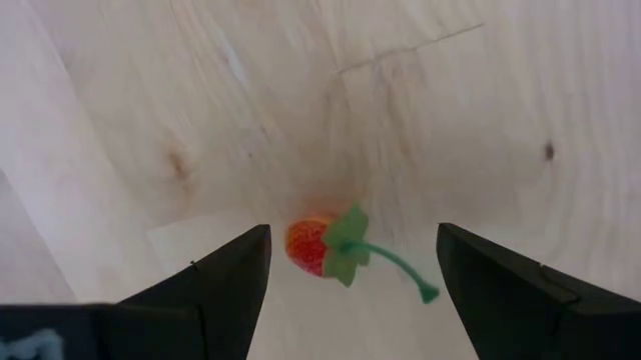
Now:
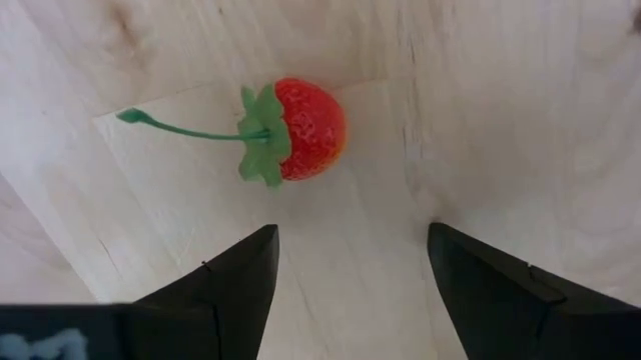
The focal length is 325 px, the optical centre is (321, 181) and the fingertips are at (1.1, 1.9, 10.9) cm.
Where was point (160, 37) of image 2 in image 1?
[204, 172]
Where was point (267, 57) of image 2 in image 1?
[285, 183]
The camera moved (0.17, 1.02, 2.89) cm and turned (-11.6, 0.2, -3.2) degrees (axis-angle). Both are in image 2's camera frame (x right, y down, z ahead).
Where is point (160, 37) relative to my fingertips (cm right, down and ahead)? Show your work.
Match in image 1: (204, 172)
Lens distortion: small
With the camera's turn undone = (204, 172) rotated by (11.6, -0.2, 3.2) degrees = (202, 98)
Shift in y = 98 - 37 = 61 px
Pixels from centre = 98 - 181 = -83 px
Depth = (focal length · move down - pixels from centre · move ahead) / shift = (325 · 1.02 - (-83) · 2.89) / 61 = (331.5 - (-239.87)) / 61 = 571.37 / 61 = 9.4 cm
Right of the camera = (x - centre x) · depth / focal length = (160 - 321) · 9.4 / 325 = -4.7 cm
Down from the camera = (y - centre y) · depth / focal length = (37 - 181) · 9.4 / 325 = -4.2 cm
From the fingertips = (right, down, depth) - fingertips = (-4.7, -4.2, 9.4) - (1.1, 1.9, 10.9) = (-5.8, -6.1, -1.5) cm
Is that point where the fingertips would close? no
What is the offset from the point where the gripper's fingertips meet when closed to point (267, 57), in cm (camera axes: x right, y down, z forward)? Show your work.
Match in image 1: (285, 183)
Lens distortion: small
With the camera's turn undone = (285, 183) rotated by (11.6, -0.2, 3.2) degrees = (285, 114)
Shift in y = 114 - 57 = 57 px
Pixels from centre = 114 - 181 = -67 px
Depth = (focal length · move down - pixels from centre · move ahead) / shift = (325 · 1.02 - (-67) · 2.89) / 57 = (331.5 - (-193.63)) / 57 = 525.13 / 57 = 9.2 cm
Right of the camera = (x - centre x) · depth / focal length = (267 - 321) · 9.2 / 325 = -1.5 cm
Down from the camera = (y - centre y) · depth / focal length = (57 - 181) · 9.2 / 325 = -3.5 cm
From the fingertips = (right, down, depth) - fingertips = (-1.5, -3.5, 9.2) - (1.1, 1.9, 10.9) = (-2.6, -5.4, -1.7) cm
Is that point where the fingertips would close? no
